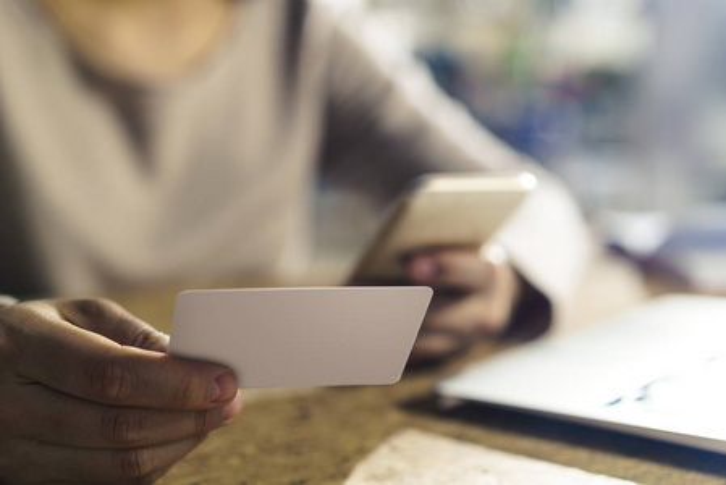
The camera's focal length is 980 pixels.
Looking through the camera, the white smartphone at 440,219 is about 49.2 centimeters away.
